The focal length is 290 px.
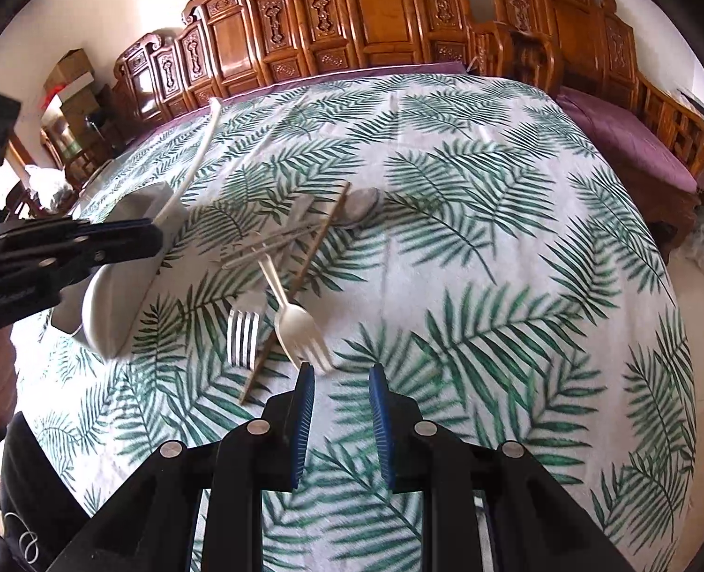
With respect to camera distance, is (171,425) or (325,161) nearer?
(171,425)

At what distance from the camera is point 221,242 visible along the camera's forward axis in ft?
0.869

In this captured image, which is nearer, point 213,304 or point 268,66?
point 213,304

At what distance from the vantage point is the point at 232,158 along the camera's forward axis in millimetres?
376

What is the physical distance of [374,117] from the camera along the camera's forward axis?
36.2 centimetres

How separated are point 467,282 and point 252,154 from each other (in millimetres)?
333

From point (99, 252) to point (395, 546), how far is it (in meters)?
0.214

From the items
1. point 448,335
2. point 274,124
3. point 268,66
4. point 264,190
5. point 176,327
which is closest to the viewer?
point 448,335

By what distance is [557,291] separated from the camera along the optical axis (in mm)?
172

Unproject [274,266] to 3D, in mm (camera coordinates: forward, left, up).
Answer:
(229, 63, 16)

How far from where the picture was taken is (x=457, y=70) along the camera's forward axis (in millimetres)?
767

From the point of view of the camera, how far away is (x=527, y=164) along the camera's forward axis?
25.8 cm

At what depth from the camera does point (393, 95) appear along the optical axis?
413 mm

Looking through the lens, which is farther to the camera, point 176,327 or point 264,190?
point 264,190

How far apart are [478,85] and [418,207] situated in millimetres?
409

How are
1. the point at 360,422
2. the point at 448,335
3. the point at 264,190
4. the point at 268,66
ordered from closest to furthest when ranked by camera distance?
1. the point at 360,422
2. the point at 448,335
3. the point at 264,190
4. the point at 268,66

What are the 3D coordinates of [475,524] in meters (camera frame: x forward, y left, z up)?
(0.041, -0.027, -0.050)

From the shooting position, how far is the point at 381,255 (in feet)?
0.714

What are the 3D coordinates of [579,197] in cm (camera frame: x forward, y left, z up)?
(22.0, -23.5, 9.6)

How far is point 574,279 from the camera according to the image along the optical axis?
0.570 ft

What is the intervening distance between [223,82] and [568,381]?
1625mm

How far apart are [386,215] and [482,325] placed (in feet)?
0.399

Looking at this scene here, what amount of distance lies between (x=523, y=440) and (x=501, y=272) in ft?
0.385
